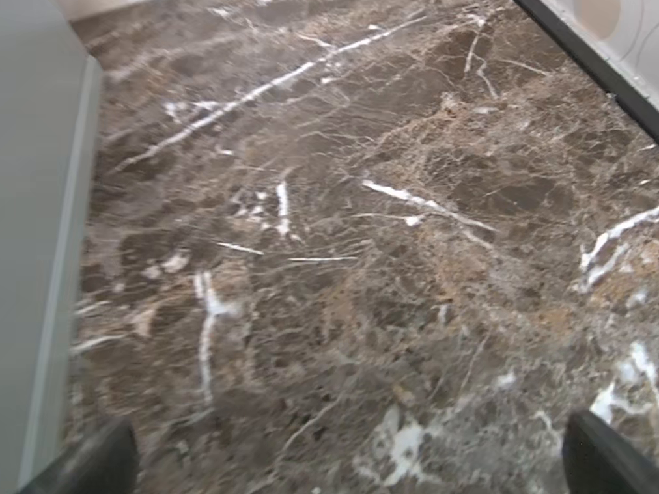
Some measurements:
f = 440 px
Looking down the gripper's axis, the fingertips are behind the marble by 144 mm.
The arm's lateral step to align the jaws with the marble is 34 mm to the right.
